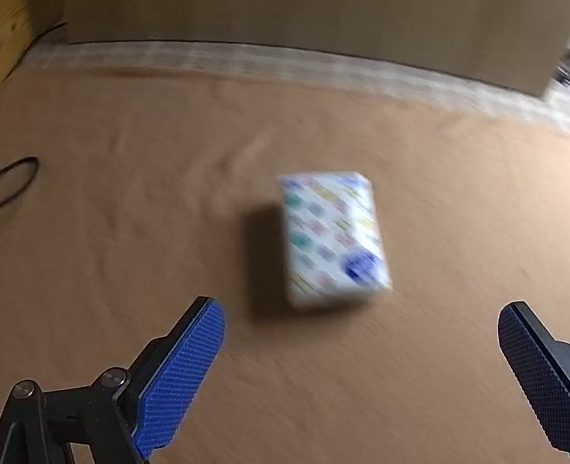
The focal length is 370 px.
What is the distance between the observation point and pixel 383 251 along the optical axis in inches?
9.04

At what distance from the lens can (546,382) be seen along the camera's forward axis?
0.066 metres

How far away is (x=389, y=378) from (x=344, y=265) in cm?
7.2

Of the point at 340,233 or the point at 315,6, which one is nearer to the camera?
the point at 340,233

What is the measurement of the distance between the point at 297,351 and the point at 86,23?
1.295 ft

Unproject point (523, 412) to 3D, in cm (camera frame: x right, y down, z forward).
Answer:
(14.3, 12.1, 17.6)

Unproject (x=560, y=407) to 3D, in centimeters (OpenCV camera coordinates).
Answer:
(5.8, 4.2, 5.8)

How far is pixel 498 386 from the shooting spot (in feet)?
0.609

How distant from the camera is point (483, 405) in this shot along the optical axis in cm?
18.2

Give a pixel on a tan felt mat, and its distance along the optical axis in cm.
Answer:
[124, 208], 24.5 cm

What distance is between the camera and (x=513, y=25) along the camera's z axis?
0.253 metres

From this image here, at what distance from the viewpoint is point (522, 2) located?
23.2 cm

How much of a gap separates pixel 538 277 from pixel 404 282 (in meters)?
0.106

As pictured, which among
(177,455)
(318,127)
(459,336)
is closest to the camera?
(177,455)

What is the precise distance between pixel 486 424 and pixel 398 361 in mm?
71

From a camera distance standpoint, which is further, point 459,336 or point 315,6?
point 315,6

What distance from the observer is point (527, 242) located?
229 millimetres

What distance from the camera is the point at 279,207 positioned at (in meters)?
0.244
